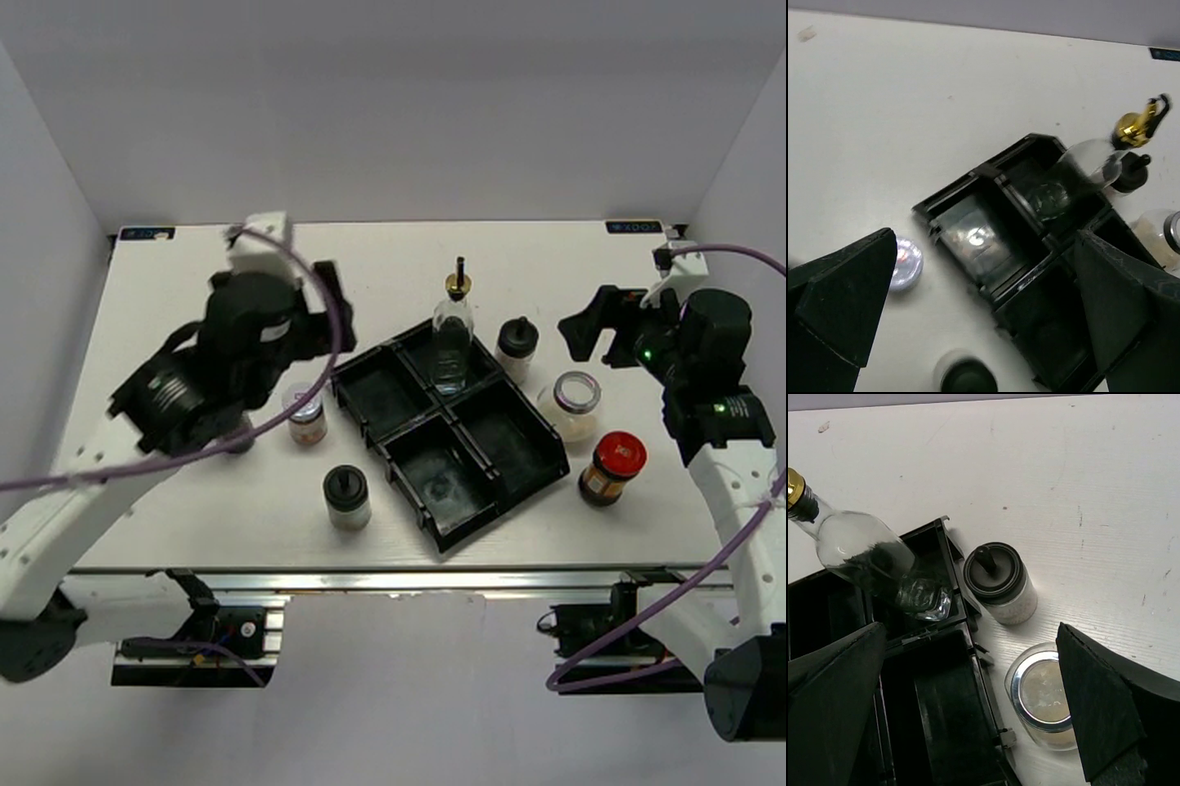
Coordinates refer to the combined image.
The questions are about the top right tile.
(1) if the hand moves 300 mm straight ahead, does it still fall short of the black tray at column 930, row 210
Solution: No
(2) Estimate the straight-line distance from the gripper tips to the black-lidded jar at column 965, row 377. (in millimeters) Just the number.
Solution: 253
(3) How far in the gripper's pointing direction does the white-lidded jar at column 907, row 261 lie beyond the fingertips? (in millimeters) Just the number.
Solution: 99
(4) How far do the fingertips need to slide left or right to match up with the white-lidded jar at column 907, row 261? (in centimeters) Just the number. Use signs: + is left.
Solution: +10.0
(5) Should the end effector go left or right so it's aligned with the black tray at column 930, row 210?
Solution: left
